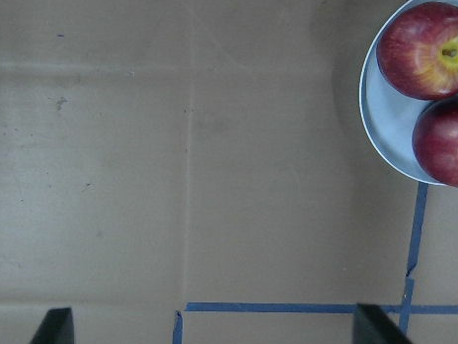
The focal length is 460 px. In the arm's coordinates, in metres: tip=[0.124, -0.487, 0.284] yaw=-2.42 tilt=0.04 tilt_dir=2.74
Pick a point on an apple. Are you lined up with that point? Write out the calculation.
Apple: at (432, 47)
Where the gripper would land: (186, 171)
Offset right in the image ≈ 0.190 m
Offset up in the image ≈ 0.106 m
Image right, in the arm's axes = (cos(yaw), sin(yaw)) = (cos(-2.42), sin(-2.42)) = (-0.751, -0.661)
Image up, in the arm's axes = (-sin(yaw), cos(yaw)) = (0.661, -0.751)
Move = offset right × image right + offset up × image up = 0.190 × (-0.751, -0.661) + 0.106 × (0.661, -0.751) = (-0.073, -0.205) m
Target = tip + move = (0.124, -0.487) + (-0.073, -0.205) = (0.051, -0.692) m
Length of the move = √((-0.073)² + (-0.205)²) = 0.218 m
Lined up (within 0.02 m)? 0.218 ≥ 0.02, so no
